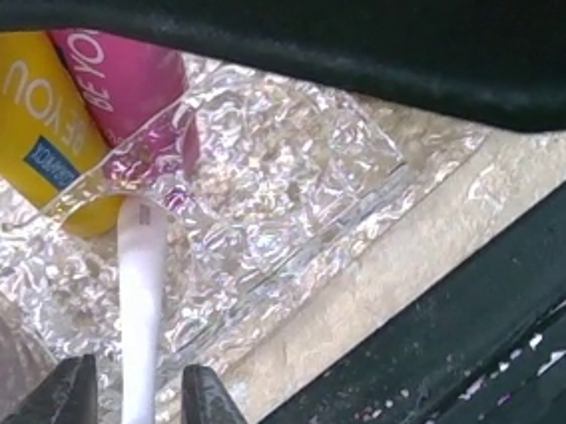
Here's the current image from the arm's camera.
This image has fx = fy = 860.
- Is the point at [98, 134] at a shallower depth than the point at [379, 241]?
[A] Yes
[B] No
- A
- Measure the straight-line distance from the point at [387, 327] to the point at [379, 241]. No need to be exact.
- 3cm
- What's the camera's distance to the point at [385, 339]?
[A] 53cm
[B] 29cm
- B
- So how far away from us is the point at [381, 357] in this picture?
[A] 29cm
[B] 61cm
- A
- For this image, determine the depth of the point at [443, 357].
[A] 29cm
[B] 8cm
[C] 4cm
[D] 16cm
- A
